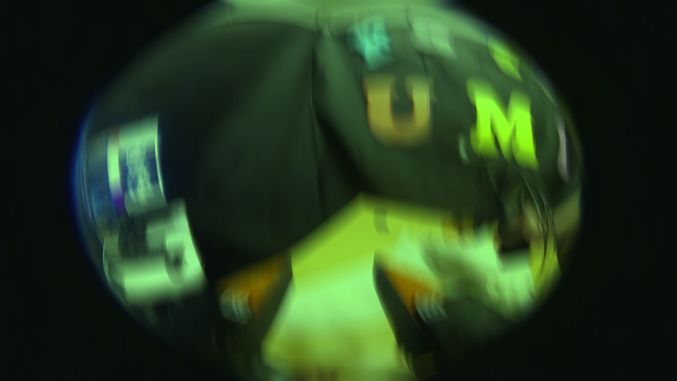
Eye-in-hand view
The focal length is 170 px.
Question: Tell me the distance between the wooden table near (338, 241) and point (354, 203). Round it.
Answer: 40 centimeters

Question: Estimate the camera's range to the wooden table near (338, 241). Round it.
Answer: I'd say 45 centimeters.

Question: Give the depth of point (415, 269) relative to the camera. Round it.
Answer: Looks like 31 centimeters.

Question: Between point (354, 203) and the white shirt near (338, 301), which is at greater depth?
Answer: It's point (354, 203).

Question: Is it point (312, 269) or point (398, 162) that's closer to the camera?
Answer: Point (312, 269) is closer to the camera.

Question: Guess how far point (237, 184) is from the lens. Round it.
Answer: About 63 centimeters.

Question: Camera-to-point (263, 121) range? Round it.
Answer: The depth is 61 centimeters.

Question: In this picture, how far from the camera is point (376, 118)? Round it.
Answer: 65 centimeters.

